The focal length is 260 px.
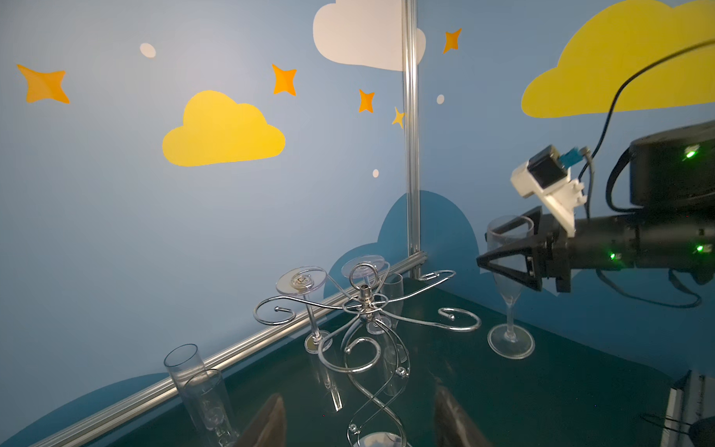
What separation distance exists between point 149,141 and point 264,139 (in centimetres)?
21.3

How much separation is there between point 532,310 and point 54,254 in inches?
42.88

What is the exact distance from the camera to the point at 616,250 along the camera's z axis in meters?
0.270

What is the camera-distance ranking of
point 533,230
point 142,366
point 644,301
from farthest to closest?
1. point 644,301
2. point 142,366
3. point 533,230

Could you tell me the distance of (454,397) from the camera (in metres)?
0.522

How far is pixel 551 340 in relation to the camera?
651 mm

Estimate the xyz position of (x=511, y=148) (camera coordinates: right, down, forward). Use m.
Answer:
(0.408, -0.178, 0.722)

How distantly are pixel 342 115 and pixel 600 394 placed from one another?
2.761ft

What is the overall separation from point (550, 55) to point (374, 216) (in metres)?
0.563

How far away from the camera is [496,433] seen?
448 mm

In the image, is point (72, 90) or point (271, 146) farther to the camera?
point (271, 146)

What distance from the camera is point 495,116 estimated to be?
736 millimetres

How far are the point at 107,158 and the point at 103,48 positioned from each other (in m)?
0.157

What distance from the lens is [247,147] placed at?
0.603 meters

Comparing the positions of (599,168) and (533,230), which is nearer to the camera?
(533,230)

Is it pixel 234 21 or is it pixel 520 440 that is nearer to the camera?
pixel 520 440

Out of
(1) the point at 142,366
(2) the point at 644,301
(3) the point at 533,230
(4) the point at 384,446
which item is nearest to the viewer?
(3) the point at 533,230

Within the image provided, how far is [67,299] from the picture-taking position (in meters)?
0.443

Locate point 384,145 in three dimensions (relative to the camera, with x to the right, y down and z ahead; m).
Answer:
(0.085, -0.225, 0.873)

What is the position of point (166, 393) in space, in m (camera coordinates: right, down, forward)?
(-0.400, 0.329, 0.509)

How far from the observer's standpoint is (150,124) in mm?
494

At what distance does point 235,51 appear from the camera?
0.567 metres

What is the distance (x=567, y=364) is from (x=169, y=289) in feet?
2.960
